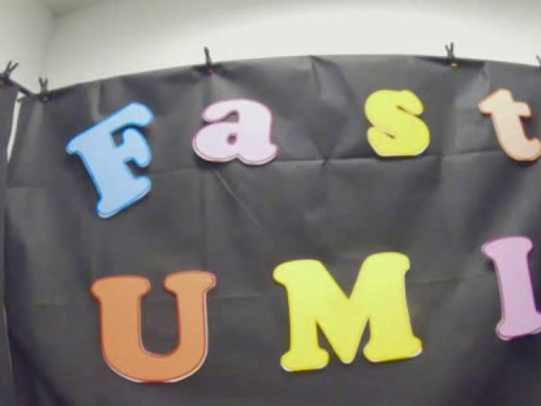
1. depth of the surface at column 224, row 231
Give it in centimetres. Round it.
106 cm
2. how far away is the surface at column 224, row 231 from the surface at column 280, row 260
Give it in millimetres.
163 mm
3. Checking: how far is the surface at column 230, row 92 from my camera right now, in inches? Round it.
50 in
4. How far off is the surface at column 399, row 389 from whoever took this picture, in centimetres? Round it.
88 cm
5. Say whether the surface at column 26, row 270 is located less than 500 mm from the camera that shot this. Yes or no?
no
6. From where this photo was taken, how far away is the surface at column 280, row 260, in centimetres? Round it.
103 cm
